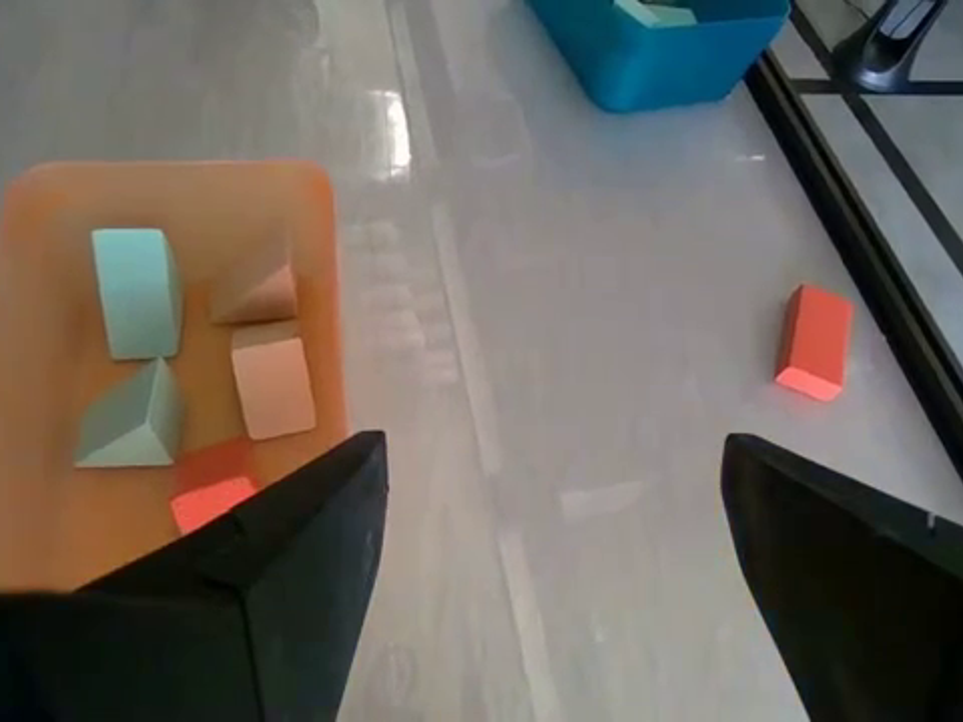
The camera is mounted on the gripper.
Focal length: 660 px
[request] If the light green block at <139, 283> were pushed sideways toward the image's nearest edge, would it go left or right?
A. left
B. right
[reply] A
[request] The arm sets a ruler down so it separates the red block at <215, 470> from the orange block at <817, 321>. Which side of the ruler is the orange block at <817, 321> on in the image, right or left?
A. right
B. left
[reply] A
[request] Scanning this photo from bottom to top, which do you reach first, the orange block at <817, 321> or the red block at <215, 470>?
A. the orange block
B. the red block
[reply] B
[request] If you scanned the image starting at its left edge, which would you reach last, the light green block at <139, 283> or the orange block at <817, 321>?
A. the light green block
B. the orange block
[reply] B
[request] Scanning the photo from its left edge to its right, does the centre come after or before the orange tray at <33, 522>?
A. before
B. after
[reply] B
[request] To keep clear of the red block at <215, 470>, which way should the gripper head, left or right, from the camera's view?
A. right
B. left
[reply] A
